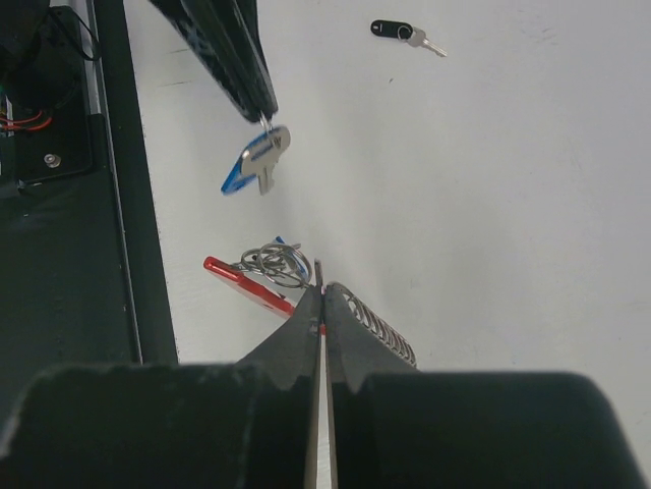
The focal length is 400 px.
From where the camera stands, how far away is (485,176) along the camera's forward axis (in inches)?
16.33

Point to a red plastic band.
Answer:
(243,284)

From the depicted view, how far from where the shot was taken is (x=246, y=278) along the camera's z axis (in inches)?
7.53

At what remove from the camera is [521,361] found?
14.60 inches

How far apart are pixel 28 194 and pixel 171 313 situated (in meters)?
0.180

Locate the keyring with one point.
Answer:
(272,261)

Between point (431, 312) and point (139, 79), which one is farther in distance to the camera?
point (139, 79)

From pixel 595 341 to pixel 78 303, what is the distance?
19.11 inches

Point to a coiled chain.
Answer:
(378, 322)

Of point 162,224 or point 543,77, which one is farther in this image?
point 543,77

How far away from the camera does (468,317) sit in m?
0.378

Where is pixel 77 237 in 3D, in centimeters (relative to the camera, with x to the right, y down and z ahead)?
(-23.3, -1.1, 36.8)

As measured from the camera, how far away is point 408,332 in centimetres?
37.1

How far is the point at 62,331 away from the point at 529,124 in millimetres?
510

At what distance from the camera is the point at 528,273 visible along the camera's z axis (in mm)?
392

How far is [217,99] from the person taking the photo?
417 mm

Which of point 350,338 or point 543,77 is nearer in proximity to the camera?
point 350,338

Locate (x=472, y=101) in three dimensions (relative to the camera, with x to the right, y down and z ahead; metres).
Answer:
(0.161, -0.164, 0.436)

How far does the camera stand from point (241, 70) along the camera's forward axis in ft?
0.420

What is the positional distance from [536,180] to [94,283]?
45.1cm
